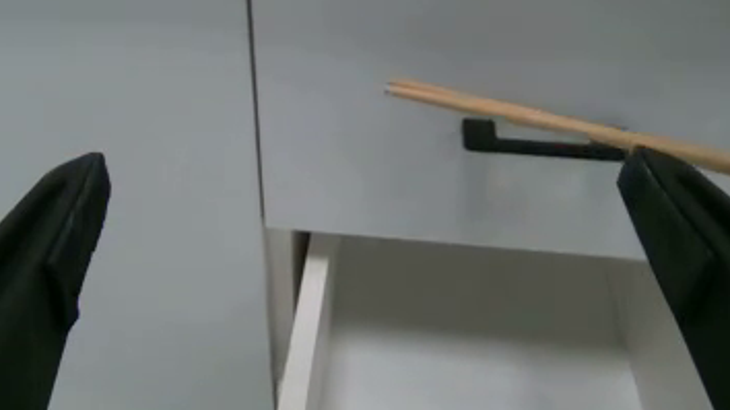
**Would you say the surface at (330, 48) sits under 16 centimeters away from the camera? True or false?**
False.

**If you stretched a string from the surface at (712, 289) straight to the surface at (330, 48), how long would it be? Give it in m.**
0.32

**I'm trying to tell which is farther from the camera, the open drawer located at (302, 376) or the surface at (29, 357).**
open drawer located at (302, 376)

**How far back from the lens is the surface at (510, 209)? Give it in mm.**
478

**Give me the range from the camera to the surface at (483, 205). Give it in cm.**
48

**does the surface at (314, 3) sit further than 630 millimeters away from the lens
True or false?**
False.

